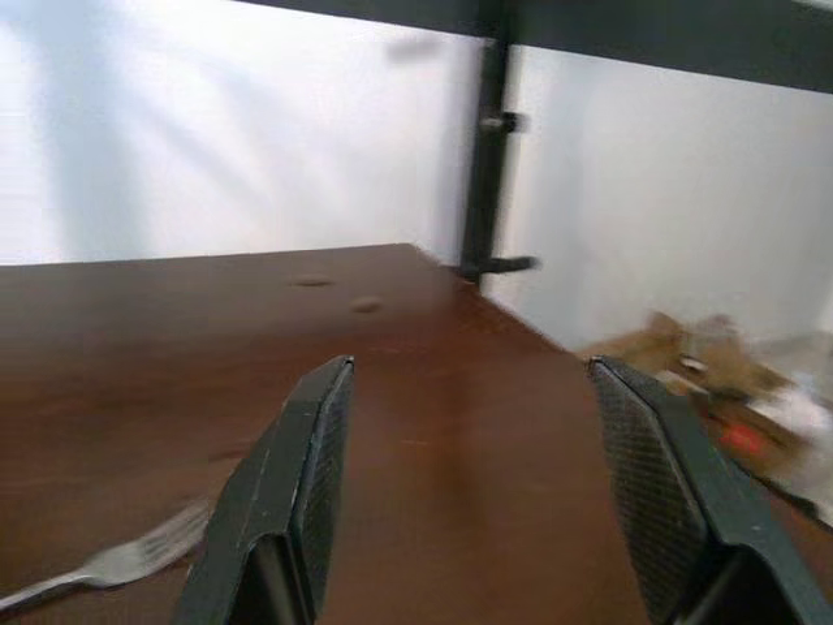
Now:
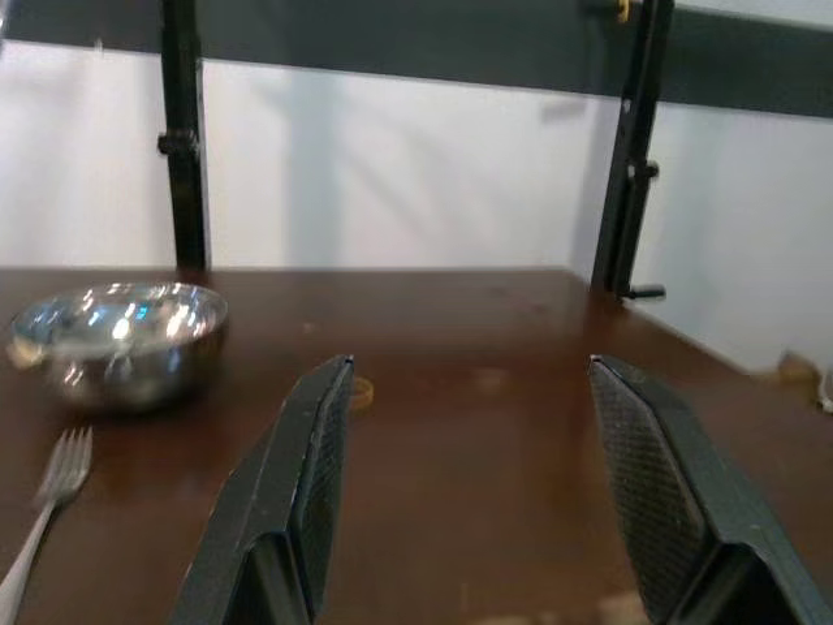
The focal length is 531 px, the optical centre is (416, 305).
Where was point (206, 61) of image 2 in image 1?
out of view
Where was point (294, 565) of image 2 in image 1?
on the gripper
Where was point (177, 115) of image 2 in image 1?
out of view
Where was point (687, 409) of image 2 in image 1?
on the gripper
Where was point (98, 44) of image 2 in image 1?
out of view
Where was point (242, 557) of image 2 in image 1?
on the gripper
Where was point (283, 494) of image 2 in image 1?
on the gripper
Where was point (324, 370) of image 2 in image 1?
on the gripper
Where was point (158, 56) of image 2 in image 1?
out of view
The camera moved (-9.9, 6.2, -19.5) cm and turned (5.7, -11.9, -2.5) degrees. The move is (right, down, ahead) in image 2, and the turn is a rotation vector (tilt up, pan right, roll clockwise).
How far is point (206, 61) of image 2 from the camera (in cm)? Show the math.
Same point in image 1: out of view, so can't triangulate
Estimated depth ≈ 81.8 cm
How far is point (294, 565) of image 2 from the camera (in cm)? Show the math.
Same point in image 1: it moves with the camera, so can't triangulate
Estimated depth ≈ 6.9 cm
